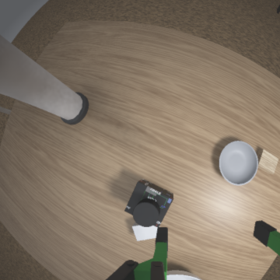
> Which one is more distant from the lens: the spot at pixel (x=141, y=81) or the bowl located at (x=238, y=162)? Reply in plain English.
Given the spot at pixel (x=141, y=81) and the bowl located at (x=238, y=162), the farther one from the lens is the spot at pixel (x=141, y=81).
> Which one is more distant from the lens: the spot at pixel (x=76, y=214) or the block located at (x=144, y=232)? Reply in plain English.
Given the spot at pixel (x=76, y=214) and the block located at (x=144, y=232), the farther one from the lens is the spot at pixel (x=76, y=214).
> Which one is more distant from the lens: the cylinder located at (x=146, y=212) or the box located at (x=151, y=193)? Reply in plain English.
Given the cylinder located at (x=146, y=212) and the box located at (x=151, y=193), the farther one from the lens is the box.
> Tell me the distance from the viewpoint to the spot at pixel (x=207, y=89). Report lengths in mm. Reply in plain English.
The distance between the lens and the spot at pixel (x=207, y=89) is 345 millimetres.
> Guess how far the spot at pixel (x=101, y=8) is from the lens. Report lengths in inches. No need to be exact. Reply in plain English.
From the lens, the spot at pixel (x=101, y=8) is about 70 inches away.
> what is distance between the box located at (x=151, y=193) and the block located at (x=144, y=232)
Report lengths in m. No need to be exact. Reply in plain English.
In the real scene, the box located at (x=151, y=193) and the block located at (x=144, y=232) are separated by 0.10 metres, point to point.
